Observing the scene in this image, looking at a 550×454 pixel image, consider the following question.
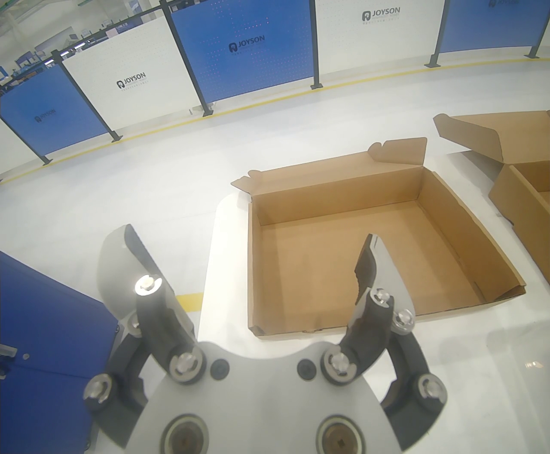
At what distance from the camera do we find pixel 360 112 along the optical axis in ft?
6.651

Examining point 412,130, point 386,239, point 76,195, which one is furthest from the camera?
point 76,195

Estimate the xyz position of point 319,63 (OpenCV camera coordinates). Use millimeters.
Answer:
(657, -2008, 2437)

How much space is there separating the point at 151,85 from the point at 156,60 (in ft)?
1.075

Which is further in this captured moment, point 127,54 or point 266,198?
point 127,54

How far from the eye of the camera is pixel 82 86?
8.188 feet

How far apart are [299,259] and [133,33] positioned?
10.632 feet

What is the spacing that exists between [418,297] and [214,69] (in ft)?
10.260

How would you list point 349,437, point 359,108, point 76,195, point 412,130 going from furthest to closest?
1. point 76,195
2. point 359,108
3. point 412,130
4. point 349,437

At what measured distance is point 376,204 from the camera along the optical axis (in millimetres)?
386

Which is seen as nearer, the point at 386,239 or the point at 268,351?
the point at 268,351

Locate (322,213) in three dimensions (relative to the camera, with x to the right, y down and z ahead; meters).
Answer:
(0.109, -0.026, 0.398)

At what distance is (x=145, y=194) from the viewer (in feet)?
6.379

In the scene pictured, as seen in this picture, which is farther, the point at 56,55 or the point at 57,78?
the point at 57,78

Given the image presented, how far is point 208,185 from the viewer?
71.62 inches

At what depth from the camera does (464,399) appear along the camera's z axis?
0.654ft

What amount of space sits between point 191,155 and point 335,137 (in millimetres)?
1487

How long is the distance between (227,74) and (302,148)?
1611 mm

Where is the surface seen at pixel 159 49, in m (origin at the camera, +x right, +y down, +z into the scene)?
(-1.259, -2.079, 2.268)

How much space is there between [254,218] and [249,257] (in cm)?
9.1

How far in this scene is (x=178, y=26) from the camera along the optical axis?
2.092m

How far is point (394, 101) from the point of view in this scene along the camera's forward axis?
2.036 meters

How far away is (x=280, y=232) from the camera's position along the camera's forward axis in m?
0.398
